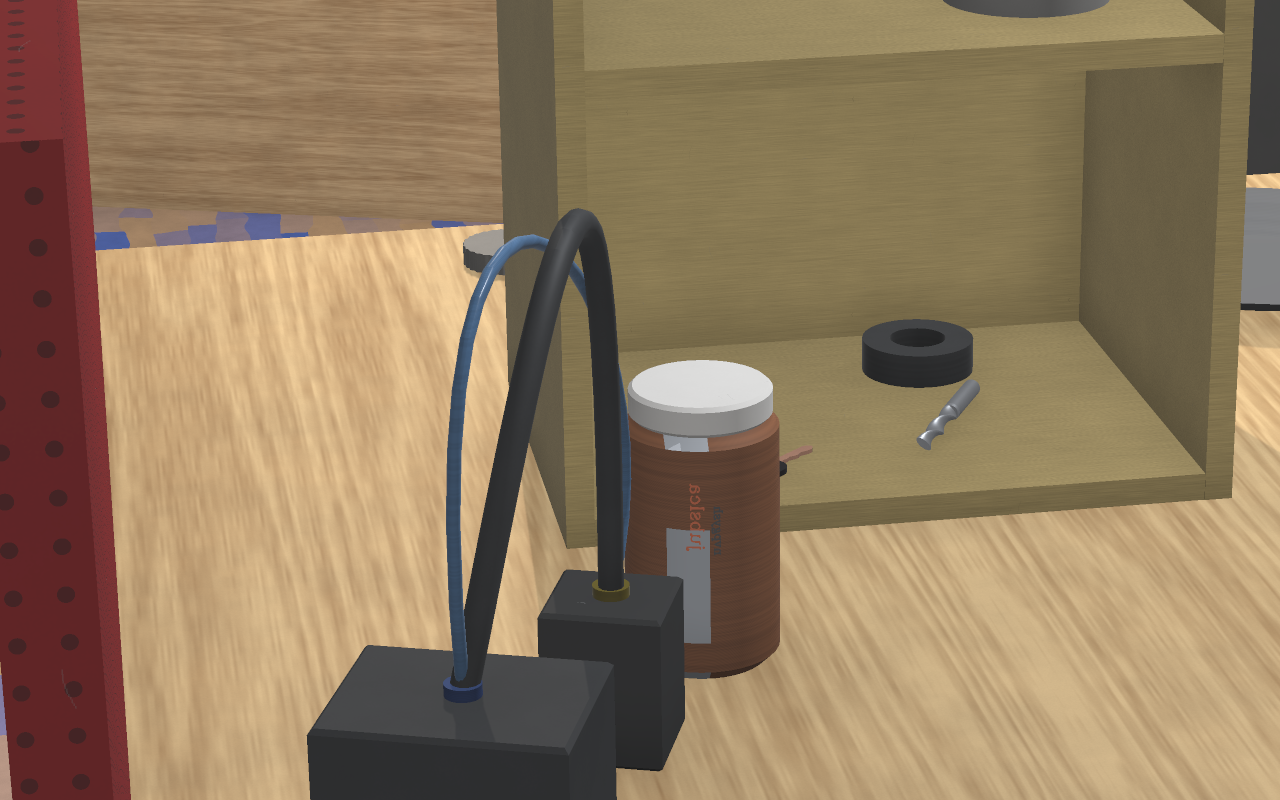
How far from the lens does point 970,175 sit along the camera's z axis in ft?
6.819

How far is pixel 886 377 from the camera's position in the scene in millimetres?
2024

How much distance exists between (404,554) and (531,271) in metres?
0.179

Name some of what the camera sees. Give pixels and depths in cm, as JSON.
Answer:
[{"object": "jar", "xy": [709, 506], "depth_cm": 165.8}]

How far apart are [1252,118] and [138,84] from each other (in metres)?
1.528

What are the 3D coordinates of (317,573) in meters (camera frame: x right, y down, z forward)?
(-0.165, 0.089, 1.822)

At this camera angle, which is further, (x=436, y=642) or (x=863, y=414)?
(x=863, y=414)

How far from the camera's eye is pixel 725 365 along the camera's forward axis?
66.89 inches

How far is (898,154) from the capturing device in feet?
6.782

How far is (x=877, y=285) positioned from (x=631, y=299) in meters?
0.147

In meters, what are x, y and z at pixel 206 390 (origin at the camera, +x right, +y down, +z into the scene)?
(-0.253, -0.006, 2.077)

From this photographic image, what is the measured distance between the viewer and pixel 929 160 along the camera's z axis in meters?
2.071

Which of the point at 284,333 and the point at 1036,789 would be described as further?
the point at 284,333

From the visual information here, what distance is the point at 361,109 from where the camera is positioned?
14.729 ft

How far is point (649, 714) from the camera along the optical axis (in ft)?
5.229

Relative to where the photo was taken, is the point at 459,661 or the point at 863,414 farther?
the point at 863,414

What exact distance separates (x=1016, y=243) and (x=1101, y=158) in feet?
0.267

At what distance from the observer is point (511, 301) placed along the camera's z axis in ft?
6.660
